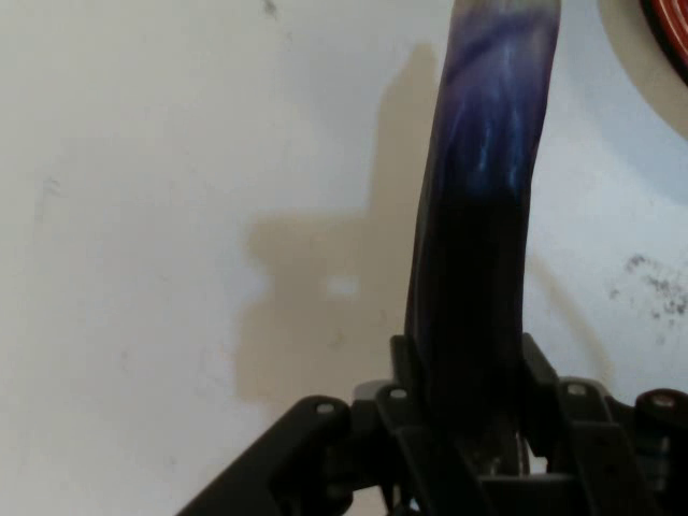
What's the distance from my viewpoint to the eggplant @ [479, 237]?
6in
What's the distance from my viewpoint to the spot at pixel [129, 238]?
14in
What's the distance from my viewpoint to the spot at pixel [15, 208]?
14in
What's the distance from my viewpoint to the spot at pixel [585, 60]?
12in
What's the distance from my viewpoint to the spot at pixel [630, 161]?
12in
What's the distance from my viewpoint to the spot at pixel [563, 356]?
12in
